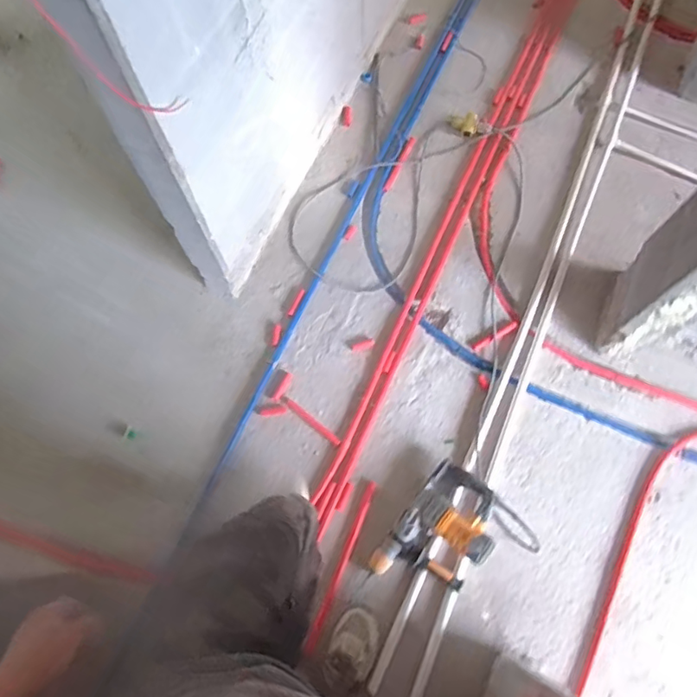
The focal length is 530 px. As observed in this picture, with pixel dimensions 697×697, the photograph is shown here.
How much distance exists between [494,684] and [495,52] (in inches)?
82.41

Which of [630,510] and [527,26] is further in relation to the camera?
[527,26]

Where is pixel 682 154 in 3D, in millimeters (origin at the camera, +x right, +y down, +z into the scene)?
(1213, -705, 1931)

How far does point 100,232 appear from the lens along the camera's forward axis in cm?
194.7

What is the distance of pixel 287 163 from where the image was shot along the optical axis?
1.67 m

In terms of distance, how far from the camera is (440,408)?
1.57 m

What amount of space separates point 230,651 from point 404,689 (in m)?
0.91

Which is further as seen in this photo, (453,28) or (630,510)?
(453,28)

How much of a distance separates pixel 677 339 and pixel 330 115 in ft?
4.38

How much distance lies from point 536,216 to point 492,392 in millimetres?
645

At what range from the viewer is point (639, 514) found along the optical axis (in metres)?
1.47

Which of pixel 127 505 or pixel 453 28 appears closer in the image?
pixel 127 505

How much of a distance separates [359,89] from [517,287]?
945mm

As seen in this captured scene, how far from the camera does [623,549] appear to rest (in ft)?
4.68

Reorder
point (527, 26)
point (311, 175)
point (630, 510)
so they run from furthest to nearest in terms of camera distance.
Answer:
1. point (527, 26)
2. point (311, 175)
3. point (630, 510)

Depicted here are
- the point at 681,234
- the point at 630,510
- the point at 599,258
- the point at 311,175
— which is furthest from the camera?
the point at 311,175

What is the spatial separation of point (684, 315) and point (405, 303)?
0.74 metres

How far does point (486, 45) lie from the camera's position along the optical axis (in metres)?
2.04

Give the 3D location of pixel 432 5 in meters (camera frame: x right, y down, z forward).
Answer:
(0.332, -1.351, 2.096)

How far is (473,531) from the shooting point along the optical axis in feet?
4.38

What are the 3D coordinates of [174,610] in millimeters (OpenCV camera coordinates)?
(-202, 304, 616)

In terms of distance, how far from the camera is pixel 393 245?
68.29 inches

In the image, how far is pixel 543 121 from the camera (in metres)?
1.91
